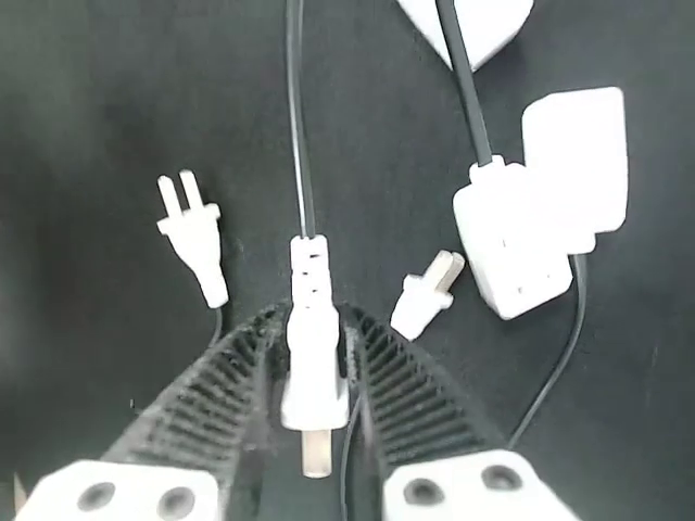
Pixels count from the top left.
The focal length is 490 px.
Q1. The white two-prong plug at (315, 368) and the white outlet socket block at (544, 218): which of them is farther from the lens?
A1. white outlet socket block

Q2. Give me the depth of the point at (425, 35). Answer in centimetres. Digits only.
A2. 19.3

Q3. Which of the point at (48, 23) or the point at (206, 490) is the shorter distance from the camera?
A3. point at (206, 490)

Q4. I want to know how far the point at (231, 497) is from the camera. Answer in centimetres. Digits only.
A4. 7.7

Q5. Estimate how far from the lens the point at (566, 204) is. Answer in centimetres. Digits only.
A5. 18.2

Q6. What is the Euclidean distance between the white outlet socket block at (544, 218) and the white two-prong plug at (315, 368) (centimetres)? Digits only.
A6. 11.0

Q7. What distance separates the point at (133, 239) from the camera (centimetres)? Digits only.
A7. 20.6

Q8. How far is the point at (452, 265) from me, looking through this camera (centimetres)? Digits only.
A8. 19.2

